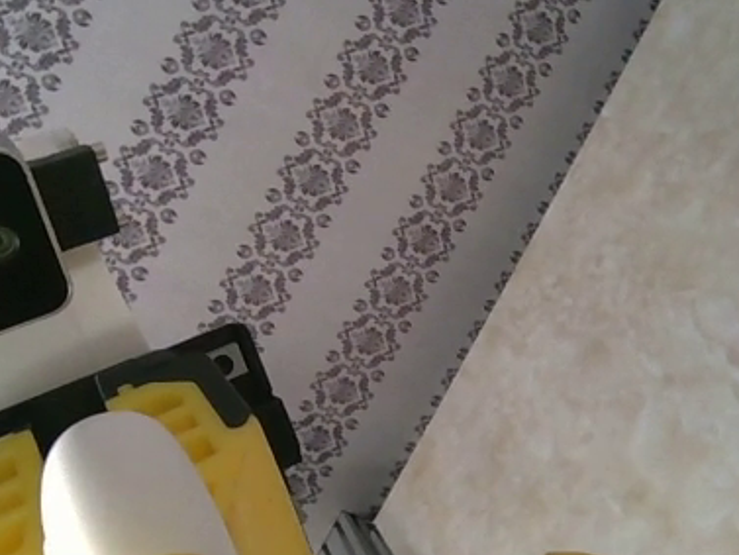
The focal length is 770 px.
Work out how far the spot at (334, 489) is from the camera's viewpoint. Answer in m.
It's about 0.837 meters away.
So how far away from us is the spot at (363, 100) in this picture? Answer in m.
I'd say 0.739 meters.
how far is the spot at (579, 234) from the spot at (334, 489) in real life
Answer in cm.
The distance is about 38.0 centimeters.
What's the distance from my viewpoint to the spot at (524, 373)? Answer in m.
Roughly 0.677 meters.
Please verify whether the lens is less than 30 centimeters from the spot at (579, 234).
no
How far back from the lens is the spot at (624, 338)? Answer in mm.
About 592 millimeters from the camera.
